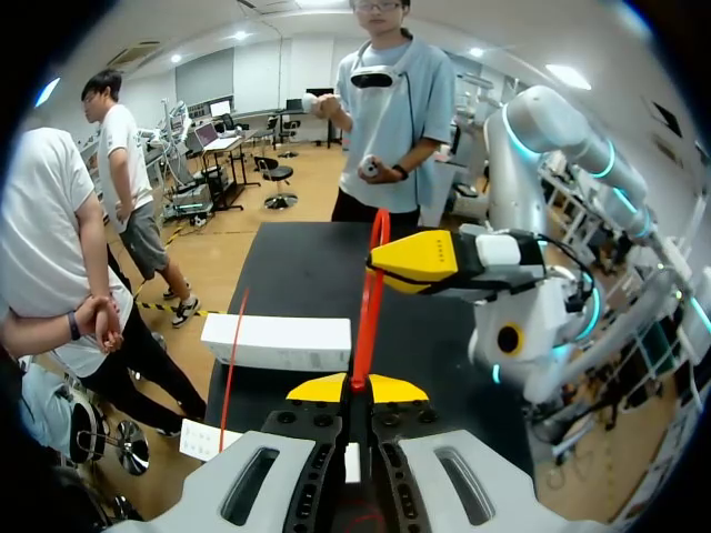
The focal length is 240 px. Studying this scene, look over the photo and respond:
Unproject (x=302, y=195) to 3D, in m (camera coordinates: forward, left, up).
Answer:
(2.555, 0.665, 0.900)

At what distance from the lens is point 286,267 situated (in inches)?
25.47

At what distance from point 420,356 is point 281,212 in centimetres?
218.4

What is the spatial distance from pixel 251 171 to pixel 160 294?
2375 mm

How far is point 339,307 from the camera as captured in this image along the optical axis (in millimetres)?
568

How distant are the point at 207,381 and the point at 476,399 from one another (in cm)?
133.9

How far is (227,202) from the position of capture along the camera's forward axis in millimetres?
2300

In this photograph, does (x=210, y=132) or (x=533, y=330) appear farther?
(x=210, y=132)

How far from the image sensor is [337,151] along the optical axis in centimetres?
384.1

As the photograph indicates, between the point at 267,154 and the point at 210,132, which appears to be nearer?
the point at 210,132

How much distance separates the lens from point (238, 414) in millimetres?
355

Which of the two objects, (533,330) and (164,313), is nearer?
(533,330)

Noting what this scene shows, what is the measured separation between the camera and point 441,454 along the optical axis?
0.049m

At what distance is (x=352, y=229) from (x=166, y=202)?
9.410 feet

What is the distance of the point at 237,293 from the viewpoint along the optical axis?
1.839 ft

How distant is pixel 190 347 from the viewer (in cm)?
116.3

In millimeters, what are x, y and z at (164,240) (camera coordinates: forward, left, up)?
(1843, 2074, 358)
